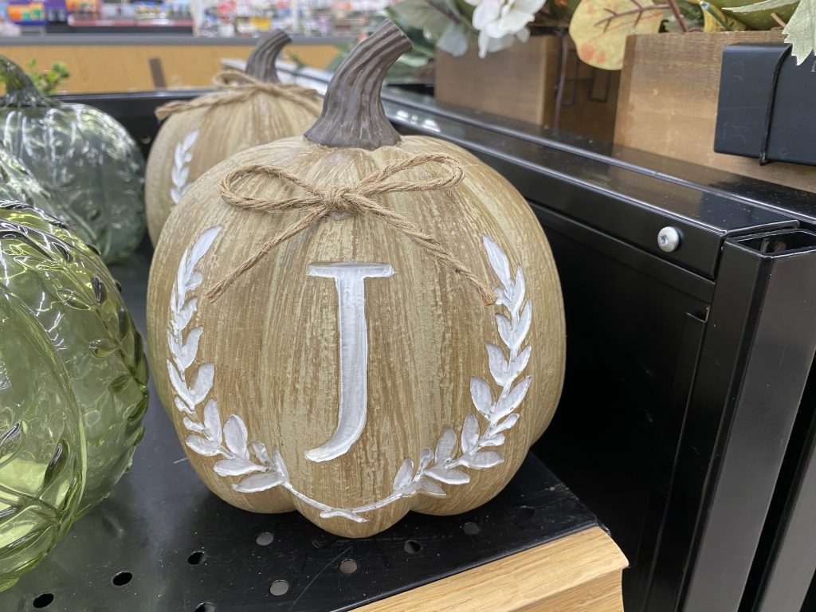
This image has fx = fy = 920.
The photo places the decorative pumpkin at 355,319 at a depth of 16.3 in.
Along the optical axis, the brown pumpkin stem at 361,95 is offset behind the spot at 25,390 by 2.9 in.
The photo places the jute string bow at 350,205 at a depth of 16.6 in.
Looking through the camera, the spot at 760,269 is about 16.4 in away.
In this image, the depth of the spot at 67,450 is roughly 16.5 in.
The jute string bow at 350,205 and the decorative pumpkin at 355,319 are 2.1 in apart.
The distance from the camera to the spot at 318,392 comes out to 16.5 in.
